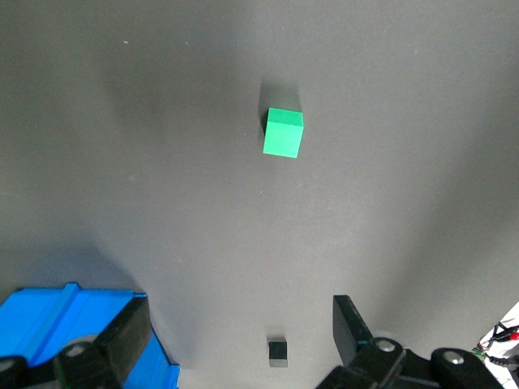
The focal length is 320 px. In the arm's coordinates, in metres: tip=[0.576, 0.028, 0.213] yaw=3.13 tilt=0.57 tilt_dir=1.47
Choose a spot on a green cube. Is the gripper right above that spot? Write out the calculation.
Green cube: pixel (282, 133)
Spot straight below the gripper: (262, 130)
Offset right in the picture ~ 0.021 m
Offset up in the picture ~ 0.014 m
Picture right, in the arm's axes = (cos(yaw), sin(yaw)) = (cos(3.13), sin(3.13)) = (-1.000, 0.012)
Picture up, in the arm's axes = (-sin(yaw), cos(yaw)) = (-0.012, -1.000)
Move = offset right * picture right + offset up * picture up = 0.021 * (-1.000, 0.012) + 0.014 * (-0.012, -1.000) = (-0.021, -0.014) m
Target = tip + move = (0.576, 0.028) + (-0.021, -0.014) = (0.555, 0.014) m
Length of the move = sqrt((-0.021)**2 + (-0.014)**2) = 0.025 m
Lined up (within 0.02 m)? 0.025 >= 0.02, so no
